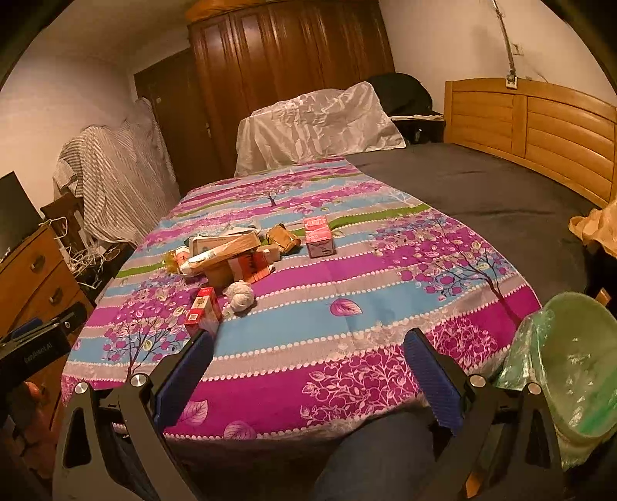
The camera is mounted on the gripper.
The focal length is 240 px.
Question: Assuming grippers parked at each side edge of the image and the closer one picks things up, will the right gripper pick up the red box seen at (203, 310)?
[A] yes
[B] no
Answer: [B] no

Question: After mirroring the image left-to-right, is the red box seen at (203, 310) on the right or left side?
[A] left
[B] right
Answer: [B] right

